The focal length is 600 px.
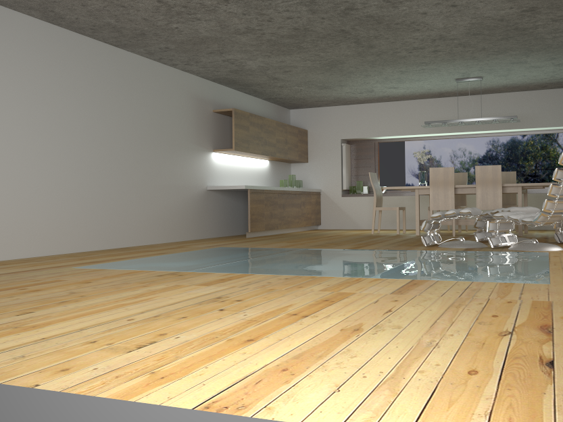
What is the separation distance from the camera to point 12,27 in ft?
19.5

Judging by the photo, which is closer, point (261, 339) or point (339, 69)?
point (261, 339)

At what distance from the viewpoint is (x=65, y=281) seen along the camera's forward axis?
4.12 m

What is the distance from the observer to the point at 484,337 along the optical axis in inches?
85.2

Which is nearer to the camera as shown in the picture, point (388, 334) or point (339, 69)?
point (388, 334)

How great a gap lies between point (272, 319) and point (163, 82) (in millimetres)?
6259

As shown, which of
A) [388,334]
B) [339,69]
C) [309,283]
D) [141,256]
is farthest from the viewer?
[339,69]

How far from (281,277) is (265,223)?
5.59 meters

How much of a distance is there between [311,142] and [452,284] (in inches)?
341

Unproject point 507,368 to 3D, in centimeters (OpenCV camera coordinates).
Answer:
(67, 47, 176)

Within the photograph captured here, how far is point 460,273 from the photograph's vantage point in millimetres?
4160

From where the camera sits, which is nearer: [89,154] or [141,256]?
[141,256]

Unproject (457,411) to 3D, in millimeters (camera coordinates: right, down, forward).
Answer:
(417, 474, 1411)

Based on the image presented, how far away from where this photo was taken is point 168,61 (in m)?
8.09

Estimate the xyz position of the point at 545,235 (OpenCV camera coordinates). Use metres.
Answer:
(3.79, 0.36, 8.46)

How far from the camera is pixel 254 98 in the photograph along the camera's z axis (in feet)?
35.2

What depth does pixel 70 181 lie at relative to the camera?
6.65 m

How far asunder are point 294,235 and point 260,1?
180 inches

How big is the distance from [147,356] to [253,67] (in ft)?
22.6

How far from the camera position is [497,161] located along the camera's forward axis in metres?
11.0

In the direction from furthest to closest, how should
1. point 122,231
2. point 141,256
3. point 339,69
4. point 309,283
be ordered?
point 339,69, point 122,231, point 141,256, point 309,283

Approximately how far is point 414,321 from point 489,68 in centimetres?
706

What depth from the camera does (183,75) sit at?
8.67 m
